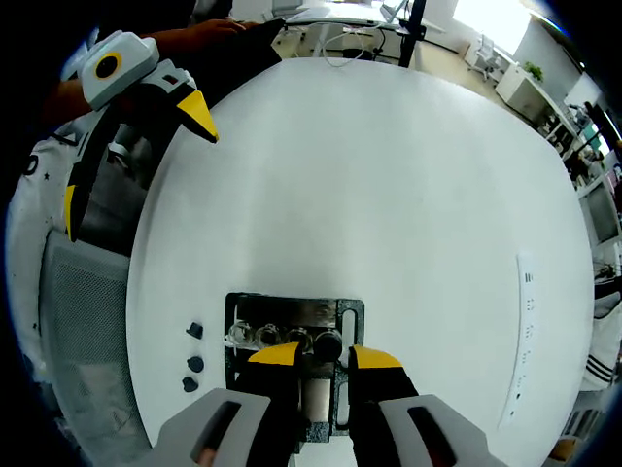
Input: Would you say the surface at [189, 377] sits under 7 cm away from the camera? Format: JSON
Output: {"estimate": false}
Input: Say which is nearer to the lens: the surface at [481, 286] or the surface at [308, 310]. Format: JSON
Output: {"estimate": "surface at [308, 310]"}
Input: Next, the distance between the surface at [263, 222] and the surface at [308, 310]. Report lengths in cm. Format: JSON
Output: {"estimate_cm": 11.2}
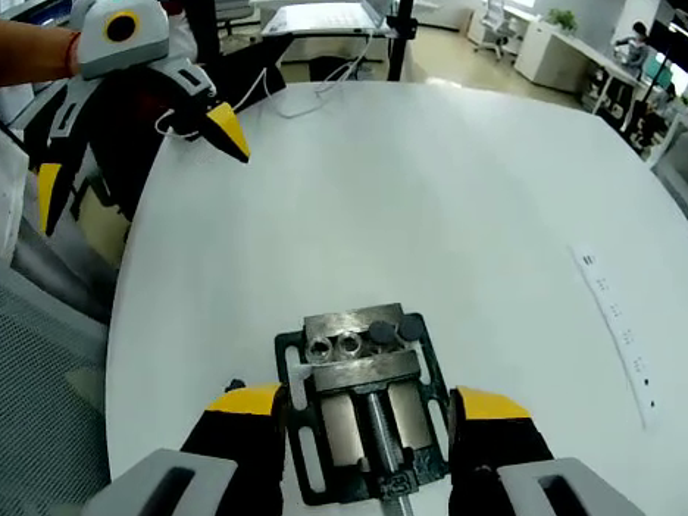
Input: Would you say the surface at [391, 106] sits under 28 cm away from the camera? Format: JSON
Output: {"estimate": false}
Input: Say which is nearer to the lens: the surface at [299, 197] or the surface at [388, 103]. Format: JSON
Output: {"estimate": "surface at [299, 197]"}
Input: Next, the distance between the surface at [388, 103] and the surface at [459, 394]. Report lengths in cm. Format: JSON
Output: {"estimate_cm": 54.0}
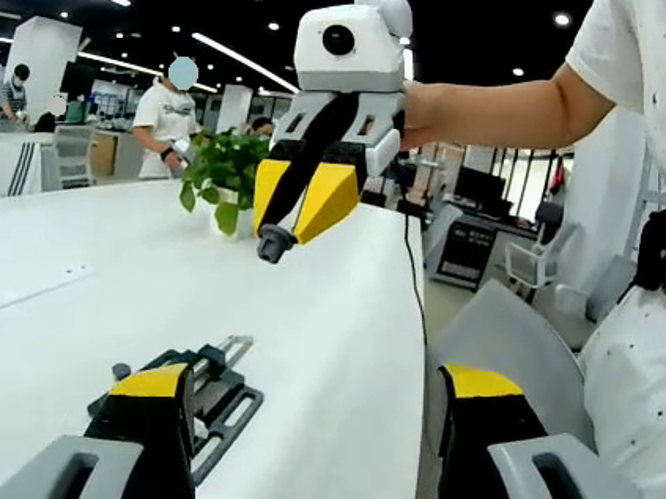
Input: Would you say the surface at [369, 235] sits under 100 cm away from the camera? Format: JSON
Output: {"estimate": false}
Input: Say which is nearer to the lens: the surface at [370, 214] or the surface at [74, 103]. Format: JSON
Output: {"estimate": "surface at [370, 214]"}
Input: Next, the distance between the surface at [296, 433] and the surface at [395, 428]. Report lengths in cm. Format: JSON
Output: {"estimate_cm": 11.7}
